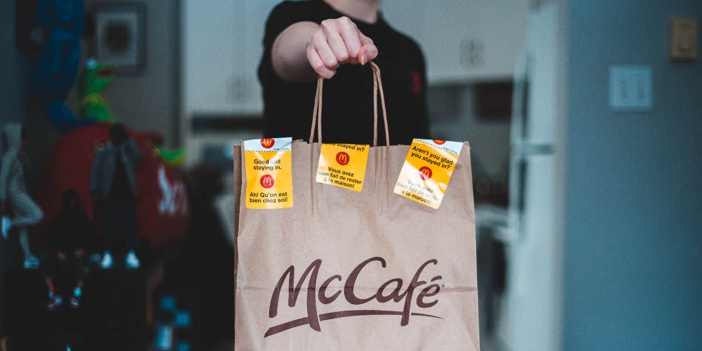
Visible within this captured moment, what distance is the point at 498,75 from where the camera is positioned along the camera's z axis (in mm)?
3506

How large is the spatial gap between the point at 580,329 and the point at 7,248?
4.58 ft

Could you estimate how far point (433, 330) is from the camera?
0.66m

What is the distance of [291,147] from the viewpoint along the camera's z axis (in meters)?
0.68

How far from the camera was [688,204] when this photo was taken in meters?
1.24

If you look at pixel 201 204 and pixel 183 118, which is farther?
pixel 183 118

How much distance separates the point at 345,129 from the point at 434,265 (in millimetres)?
340

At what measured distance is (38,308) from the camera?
91cm

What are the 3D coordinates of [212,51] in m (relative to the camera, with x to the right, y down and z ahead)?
(-1.07, -0.96, 3.54)

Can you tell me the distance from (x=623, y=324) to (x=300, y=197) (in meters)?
1.06

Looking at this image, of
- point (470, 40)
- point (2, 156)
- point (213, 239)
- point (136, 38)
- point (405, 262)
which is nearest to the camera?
point (405, 262)

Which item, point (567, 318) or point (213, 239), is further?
point (213, 239)

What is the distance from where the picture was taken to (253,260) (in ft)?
2.15

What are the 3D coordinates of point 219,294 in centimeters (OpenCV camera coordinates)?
(-57, 51, 198)

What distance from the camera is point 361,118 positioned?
2.96 feet

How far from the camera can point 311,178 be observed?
675 mm

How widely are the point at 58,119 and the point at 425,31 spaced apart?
287 cm

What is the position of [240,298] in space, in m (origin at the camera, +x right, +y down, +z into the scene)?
(-0.16, 0.17, 0.65)

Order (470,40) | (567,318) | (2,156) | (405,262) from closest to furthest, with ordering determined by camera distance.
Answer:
(405,262) < (2,156) < (567,318) < (470,40)

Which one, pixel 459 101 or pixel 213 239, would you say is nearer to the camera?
pixel 213 239

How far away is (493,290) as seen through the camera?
238cm

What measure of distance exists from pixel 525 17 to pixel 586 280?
272 centimetres

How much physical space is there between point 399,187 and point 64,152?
0.85m
